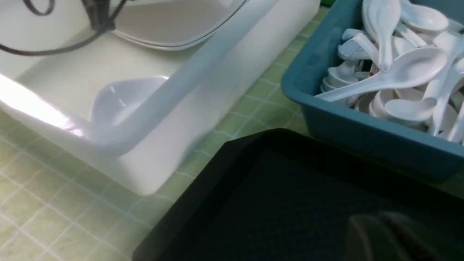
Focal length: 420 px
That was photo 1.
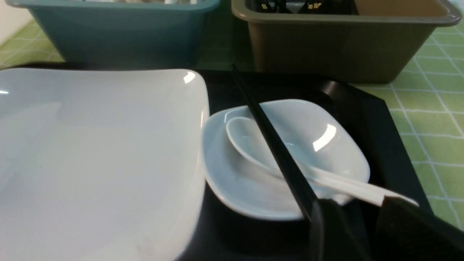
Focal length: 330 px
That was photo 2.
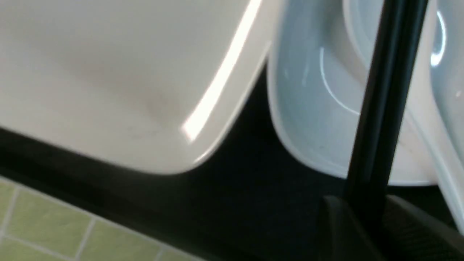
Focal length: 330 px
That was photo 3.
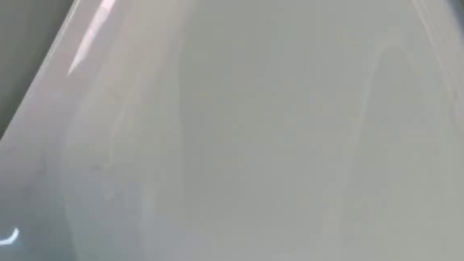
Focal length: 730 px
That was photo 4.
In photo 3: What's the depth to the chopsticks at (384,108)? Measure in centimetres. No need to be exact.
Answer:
11 cm.
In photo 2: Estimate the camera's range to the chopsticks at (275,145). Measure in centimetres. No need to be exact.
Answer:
25 cm.
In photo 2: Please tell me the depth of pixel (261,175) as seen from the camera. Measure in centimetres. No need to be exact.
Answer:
28 cm.
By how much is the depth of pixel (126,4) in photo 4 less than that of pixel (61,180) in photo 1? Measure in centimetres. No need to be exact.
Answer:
21 cm.
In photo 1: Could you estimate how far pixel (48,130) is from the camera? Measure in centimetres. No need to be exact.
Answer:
42 cm.
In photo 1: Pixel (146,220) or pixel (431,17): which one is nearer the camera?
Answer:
Pixel (146,220).
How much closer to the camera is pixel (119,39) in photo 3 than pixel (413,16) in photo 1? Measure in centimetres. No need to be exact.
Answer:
41 cm.
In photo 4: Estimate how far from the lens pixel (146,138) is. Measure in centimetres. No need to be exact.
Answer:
31 cm.
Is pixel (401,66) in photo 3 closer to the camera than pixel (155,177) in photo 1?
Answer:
Yes.
